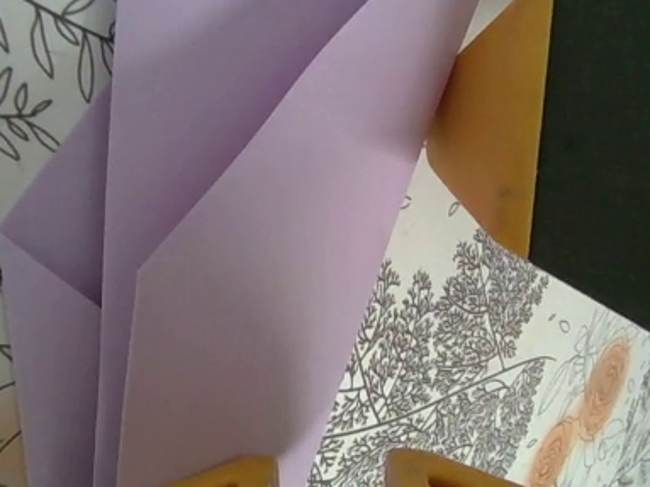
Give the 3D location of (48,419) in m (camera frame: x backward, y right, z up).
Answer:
(-0.083, -0.035, -0.022)

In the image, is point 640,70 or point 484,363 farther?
point 484,363

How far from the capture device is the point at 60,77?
74 mm

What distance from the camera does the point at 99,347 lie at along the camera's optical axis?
0.278ft

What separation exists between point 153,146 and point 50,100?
0.045 ft

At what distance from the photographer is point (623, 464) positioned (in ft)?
0.940

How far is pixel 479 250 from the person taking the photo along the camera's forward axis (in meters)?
0.152

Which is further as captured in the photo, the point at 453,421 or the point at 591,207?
the point at 453,421

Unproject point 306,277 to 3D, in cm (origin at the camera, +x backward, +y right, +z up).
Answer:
(-9.7, -0.3, -0.5)

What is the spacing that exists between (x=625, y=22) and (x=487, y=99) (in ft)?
0.070

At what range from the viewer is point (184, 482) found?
0.270ft

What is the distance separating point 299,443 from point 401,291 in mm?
40

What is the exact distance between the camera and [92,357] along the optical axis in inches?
3.33

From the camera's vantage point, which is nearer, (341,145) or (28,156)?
(28,156)

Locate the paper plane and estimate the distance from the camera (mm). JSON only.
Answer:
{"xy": [257, 116], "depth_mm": 92}

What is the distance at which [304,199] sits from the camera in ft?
0.307

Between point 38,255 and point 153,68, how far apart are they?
26 millimetres

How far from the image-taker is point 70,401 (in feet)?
0.276
